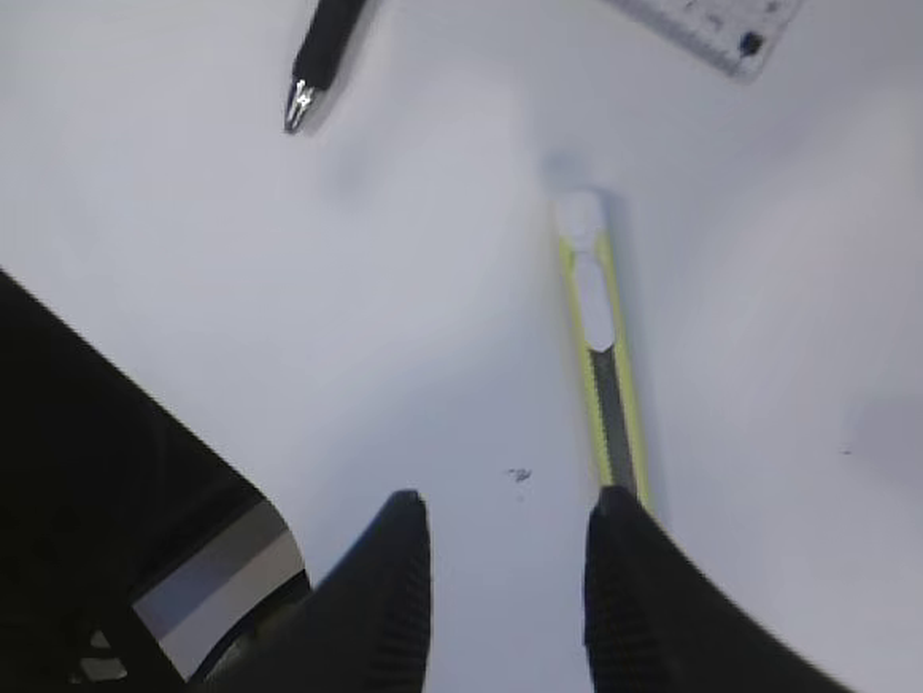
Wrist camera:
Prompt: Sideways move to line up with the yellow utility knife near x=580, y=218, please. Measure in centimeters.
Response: 2.4 cm right

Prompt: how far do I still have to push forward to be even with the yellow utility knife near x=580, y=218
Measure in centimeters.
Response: 11.8 cm

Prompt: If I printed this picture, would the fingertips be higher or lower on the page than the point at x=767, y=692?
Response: higher

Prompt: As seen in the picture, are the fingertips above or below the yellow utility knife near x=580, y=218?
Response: below

